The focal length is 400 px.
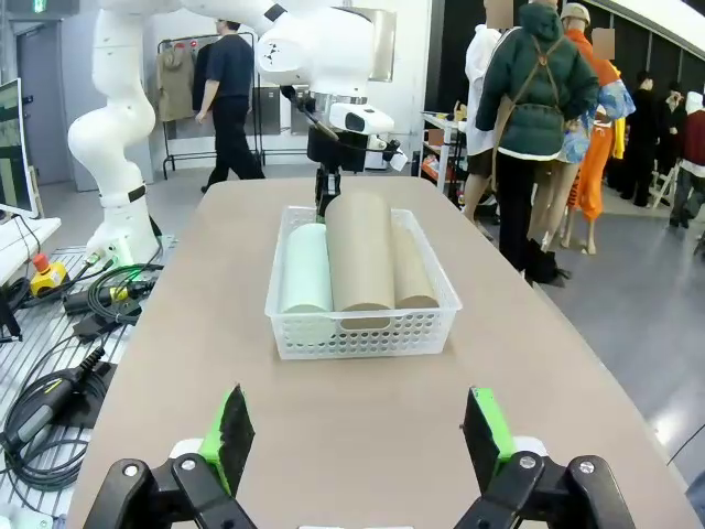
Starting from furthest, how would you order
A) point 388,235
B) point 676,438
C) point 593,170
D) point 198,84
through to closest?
point 198,84 → point 593,170 → point 676,438 → point 388,235

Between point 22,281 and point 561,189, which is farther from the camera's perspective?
point 561,189

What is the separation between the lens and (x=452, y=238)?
0.740m

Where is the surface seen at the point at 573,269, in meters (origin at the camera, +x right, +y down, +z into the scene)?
(1.449, -0.056, 2.386)

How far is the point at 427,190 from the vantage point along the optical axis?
3.200 ft

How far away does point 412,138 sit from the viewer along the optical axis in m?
4.094

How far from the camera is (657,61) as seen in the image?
341.5 cm

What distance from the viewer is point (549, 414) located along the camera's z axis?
0.381m

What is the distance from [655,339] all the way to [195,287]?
229.1cm

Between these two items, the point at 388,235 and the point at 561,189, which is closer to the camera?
the point at 388,235

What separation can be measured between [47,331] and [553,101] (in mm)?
2086

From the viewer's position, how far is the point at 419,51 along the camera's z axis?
359.2 cm

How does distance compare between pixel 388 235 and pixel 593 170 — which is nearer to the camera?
pixel 388 235

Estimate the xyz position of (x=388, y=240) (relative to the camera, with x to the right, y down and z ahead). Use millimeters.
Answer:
(39, -43, 460)

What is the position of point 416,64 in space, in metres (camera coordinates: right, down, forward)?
(0.635, -2.184, 3.667)

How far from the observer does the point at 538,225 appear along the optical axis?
2192 millimetres

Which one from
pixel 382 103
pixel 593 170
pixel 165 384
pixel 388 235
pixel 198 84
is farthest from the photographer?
pixel 382 103

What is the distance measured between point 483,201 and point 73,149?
2.944 m

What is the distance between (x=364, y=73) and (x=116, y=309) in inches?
25.08

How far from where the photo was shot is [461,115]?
2922 millimetres

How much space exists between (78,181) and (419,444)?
4.434 metres

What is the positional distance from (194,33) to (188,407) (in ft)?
12.889

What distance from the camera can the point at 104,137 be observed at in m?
0.659
